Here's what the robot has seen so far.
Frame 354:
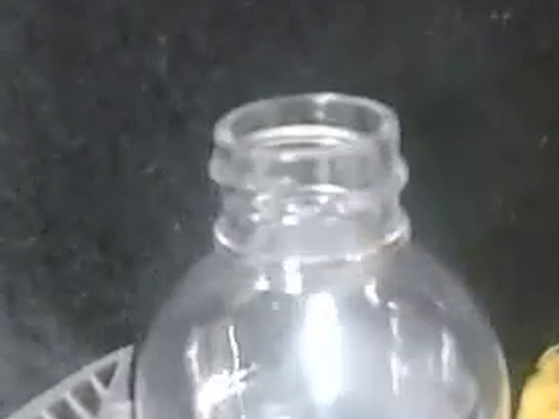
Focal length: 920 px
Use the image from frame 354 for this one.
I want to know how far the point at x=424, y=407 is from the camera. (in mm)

105 millimetres.

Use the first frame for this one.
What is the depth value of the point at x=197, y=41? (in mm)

107 millimetres.

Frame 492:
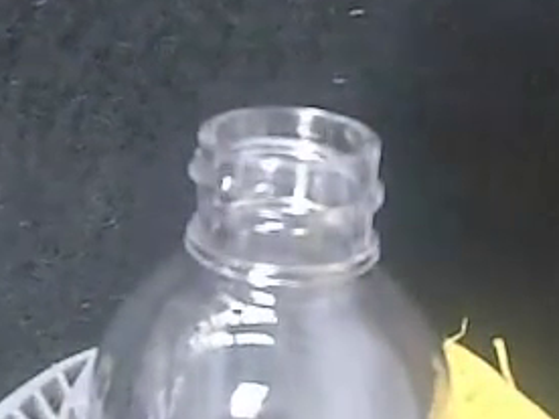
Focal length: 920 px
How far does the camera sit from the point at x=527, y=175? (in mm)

176 millimetres.

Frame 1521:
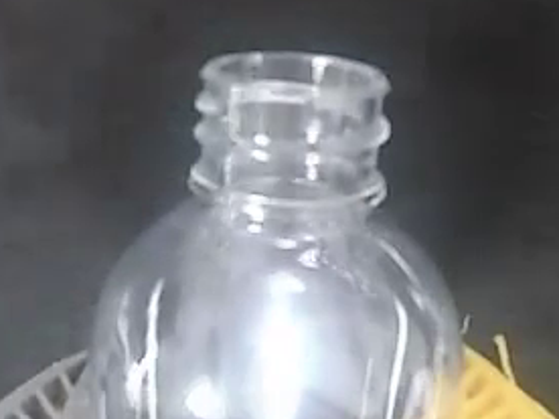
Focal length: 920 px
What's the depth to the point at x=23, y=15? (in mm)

137 millimetres.

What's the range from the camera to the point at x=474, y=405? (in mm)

118 millimetres.

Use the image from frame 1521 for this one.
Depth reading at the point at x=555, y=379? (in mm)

145 millimetres.

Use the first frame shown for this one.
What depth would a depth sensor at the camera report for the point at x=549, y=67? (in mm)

113 millimetres.

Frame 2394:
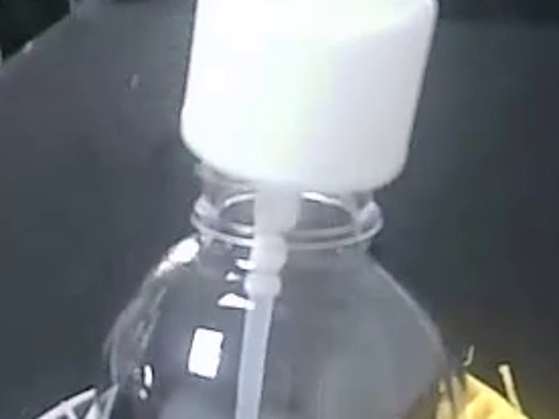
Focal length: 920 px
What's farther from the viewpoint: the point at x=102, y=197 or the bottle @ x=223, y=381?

The point at x=102, y=197.

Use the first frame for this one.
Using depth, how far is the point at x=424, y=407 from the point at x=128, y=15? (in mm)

56 millimetres.

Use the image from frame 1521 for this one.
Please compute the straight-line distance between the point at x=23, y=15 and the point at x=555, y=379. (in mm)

98 millimetres.

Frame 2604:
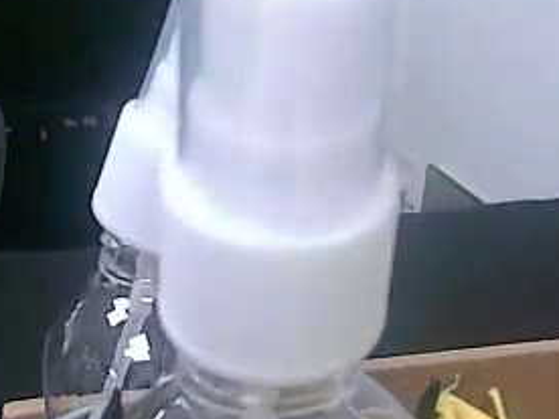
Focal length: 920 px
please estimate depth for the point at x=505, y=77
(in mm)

1217 millimetres.

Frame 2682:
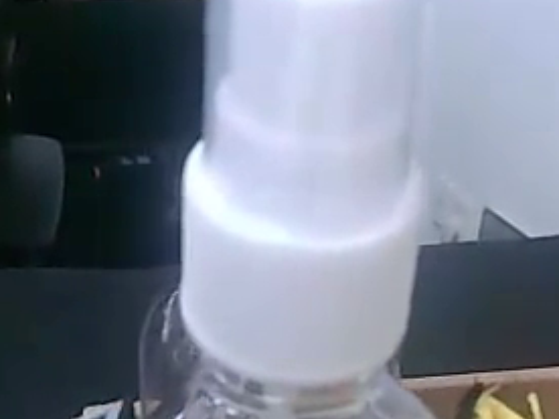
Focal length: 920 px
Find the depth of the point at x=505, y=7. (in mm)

1308 millimetres.

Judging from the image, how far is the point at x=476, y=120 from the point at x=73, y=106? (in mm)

740 millimetres.

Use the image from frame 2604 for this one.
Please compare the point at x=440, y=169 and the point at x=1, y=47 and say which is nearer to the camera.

The point at x=440, y=169.

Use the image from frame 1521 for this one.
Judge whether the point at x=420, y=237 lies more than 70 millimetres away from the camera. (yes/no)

Yes.

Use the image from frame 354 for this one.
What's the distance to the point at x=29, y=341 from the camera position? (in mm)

121 millimetres.

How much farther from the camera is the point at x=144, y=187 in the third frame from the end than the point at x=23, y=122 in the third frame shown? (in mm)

251 millimetres.

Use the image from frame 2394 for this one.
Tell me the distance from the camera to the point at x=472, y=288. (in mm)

290 millimetres.

